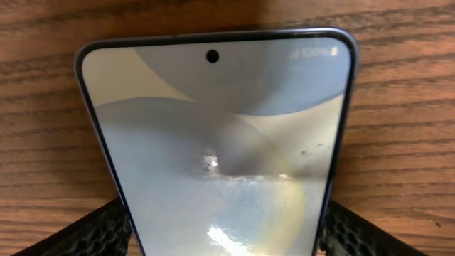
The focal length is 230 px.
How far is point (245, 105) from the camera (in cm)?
6.8
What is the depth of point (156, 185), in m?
0.082
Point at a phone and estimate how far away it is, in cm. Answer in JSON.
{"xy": [218, 106], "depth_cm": 6.9}
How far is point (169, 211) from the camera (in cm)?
8.8
